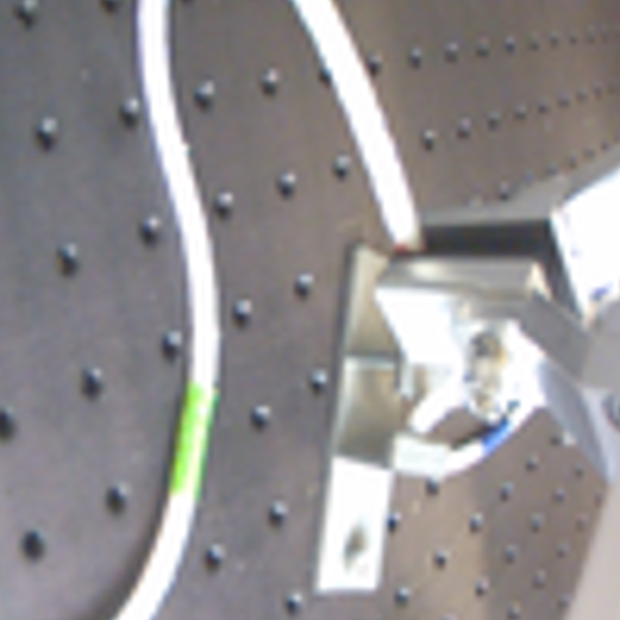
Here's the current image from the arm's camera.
**From the camera, how far is point (291,191)?
A) 20.9 cm
B) 11.5 cm**
A) 20.9 cm

**Measure the straight-line distance from point (241,310) to point (253,278). Measure in centimeters.**
0.8 cm.

**Say the depth of point (241,310).
A) 19.8 cm
B) 67.7 cm
C) 36.6 cm**
A) 19.8 cm

**farther from camera: point (253,278) or point (97,165)?
A) point (253,278)
B) point (97,165)**
A) point (253,278)

**What's the distance to point (403,147) from the camera position?
A) 13.1 cm
B) 24.5 cm
C) 45.6 cm**
B) 24.5 cm

**Estimate the true distance between point (403,147) and point (97,165).
A) 12.2 cm
B) 8.7 cm**
A) 12.2 cm

